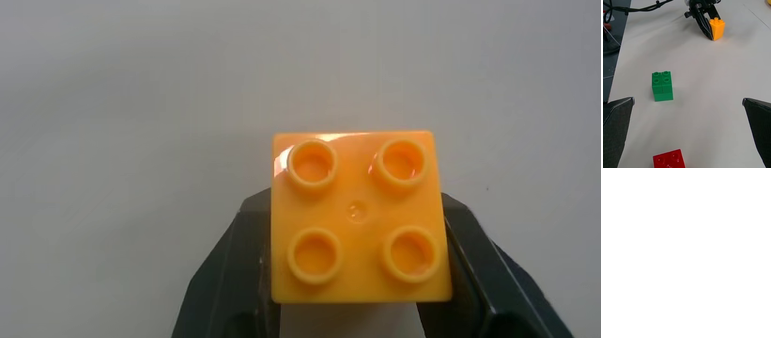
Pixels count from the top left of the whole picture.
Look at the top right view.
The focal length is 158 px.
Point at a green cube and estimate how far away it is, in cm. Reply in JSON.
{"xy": [663, 85], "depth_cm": 22.9}
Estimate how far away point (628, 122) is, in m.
0.090
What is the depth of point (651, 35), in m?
0.406
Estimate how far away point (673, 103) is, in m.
0.251
